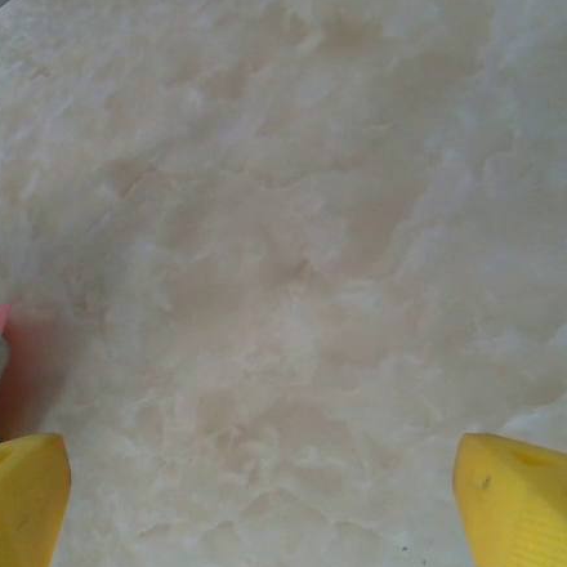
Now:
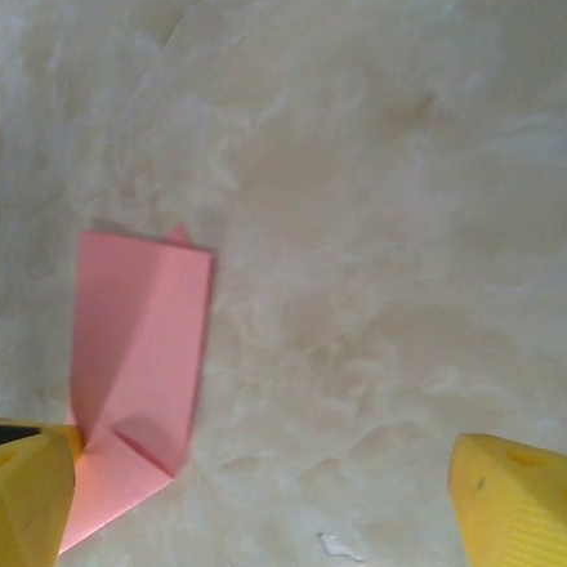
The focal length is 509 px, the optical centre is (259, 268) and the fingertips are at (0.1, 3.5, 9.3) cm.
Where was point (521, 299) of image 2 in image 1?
[355, 399]
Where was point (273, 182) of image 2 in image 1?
[198, 307]
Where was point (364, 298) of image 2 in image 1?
[256, 396]
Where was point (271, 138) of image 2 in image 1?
[198, 275]
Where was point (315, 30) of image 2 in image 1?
[234, 205]
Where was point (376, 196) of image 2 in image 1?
[268, 323]
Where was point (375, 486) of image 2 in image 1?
[258, 541]
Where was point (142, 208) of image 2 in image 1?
[92, 318]
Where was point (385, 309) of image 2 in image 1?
[271, 404]
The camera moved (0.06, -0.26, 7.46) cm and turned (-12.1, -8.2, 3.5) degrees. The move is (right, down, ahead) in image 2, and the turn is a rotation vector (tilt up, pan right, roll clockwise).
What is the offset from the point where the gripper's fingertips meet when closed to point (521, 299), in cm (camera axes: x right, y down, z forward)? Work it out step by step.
Same point in image 1: (355, 399)
Lens distortion: small
With the camera's turn undone = (355, 399) rotated by (12.1, 8.2, -3.5) degrees = (434, 283)
Parallax in x = 434 - 521 = -87 px
Pixels from centre = 434 - 259 = 175 px
Depth = (focal length * move right - pixels from centre * move ahead) / parallax = (509 * 0.06 - 175 * 7.46) / (-87) = (30.54 - 1305.5) / (-87) = -1274.96 / (-87) = 14.7 cm
Right of the camera = (x - centre x) * depth / focal length = (521 - 259) * 14.7 / 509 = 7.6 cm
Down from the camera = (y - centre y) * depth / focal length = (299 - 268) * 14.7 / 509 = 0.9 cm
From the fingertips = (right, down, depth) - fingertips = (7.6, 0.9, 14.7) - (0.1, 3.5, 9.3) = (7.5, -2.6, 5.4) cm
Would the fingertips close on that exact spot? no
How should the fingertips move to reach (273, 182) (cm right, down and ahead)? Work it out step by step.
Same point in image 1: (198, 307)
Lens distortion: small
With the camera's turn undone = (198, 307) rotated by (12.1, 8.2, -3.5) degrees = (270, 200)
Parallax in y = 200 - 182 = 18 px
Pixels from centre = 200 - 268 = -68 px
Depth = (focal length * move down - pixels from centre * move ahead) / parallax = (509 * (-0.26) - (-68) * 7.46) / 18 = (-132.34 - (-507.28)) / 18 = 374.94 / 18 = 20.8 cm
Right of the camera = (x - centre x) * depth / focal length = (273 - 259) * 20.8 / 509 = 0.6 cm
Down from the camera = (y - centre y) * depth / focal length = (182 - 268) * 20.8 / 509 = -3.5 cm
From the fingertips = (right, down, depth) - fingertips = (0.6, -3.5, 20.8) - (0.1, 3.5, 9.3) = (0.5, -7.0, 11.5) cm
Would the fingertips close on that exact spot? no
